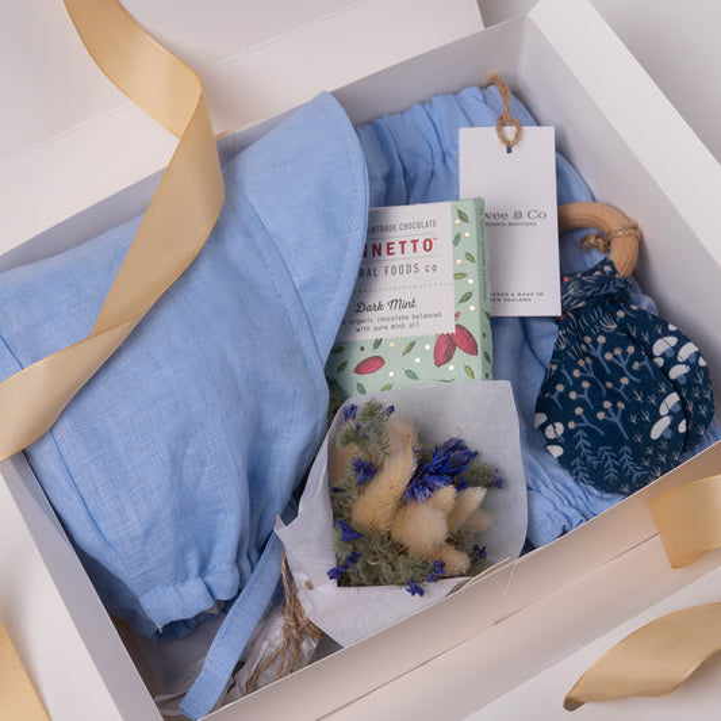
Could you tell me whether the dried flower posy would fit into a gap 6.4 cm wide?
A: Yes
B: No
B
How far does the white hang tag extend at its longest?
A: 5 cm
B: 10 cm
B
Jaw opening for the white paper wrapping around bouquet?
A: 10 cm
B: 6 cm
A
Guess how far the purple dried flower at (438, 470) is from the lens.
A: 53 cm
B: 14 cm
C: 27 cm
A
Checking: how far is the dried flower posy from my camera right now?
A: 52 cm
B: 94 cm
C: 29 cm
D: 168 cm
A
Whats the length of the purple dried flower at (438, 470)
4 cm
